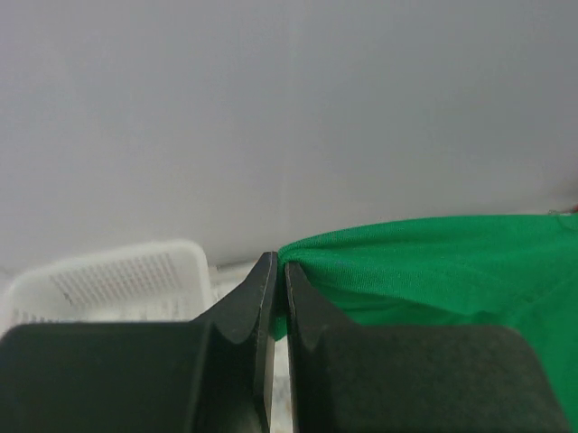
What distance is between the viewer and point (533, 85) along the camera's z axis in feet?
1.34

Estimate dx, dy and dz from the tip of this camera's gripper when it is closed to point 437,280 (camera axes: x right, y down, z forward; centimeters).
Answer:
(6.8, 0.8, 0.1)

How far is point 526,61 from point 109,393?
0.48m

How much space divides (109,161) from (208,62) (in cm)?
14.8

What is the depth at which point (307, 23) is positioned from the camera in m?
0.29

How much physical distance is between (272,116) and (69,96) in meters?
0.18

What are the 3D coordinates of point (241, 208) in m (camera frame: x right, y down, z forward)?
(-0.054, -0.015, 0.480)

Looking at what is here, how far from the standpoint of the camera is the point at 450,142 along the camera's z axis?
0.46 meters

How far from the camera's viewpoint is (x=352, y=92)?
1.176 feet

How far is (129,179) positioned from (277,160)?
0.17 meters

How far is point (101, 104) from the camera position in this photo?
30.4 cm

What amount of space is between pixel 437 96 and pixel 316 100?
142 millimetres

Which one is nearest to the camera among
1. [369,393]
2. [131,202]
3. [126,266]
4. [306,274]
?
[369,393]

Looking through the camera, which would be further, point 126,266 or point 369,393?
point 126,266

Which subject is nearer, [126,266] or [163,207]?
[163,207]

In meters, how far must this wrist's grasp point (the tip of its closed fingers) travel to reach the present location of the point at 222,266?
0.46

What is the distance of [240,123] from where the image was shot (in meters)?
0.36

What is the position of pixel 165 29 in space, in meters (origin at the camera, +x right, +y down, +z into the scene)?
(-0.088, -0.145, 0.267)

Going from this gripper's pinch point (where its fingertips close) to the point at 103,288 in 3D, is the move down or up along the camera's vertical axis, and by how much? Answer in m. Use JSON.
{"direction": "down", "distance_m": 0.081}

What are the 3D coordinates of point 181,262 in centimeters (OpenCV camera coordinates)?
(-14.4, 6.0, 50.4)

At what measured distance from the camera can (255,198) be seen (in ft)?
1.54

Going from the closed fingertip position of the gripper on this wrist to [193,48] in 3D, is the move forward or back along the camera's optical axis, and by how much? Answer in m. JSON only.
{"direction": "forward", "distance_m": 0.135}

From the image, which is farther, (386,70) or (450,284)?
(386,70)

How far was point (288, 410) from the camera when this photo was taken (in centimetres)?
47.1

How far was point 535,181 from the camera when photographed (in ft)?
1.97

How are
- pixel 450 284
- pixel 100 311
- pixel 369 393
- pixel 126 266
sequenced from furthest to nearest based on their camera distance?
pixel 100 311 → pixel 126 266 → pixel 450 284 → pixel 369 393

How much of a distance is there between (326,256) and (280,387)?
15.82 inches
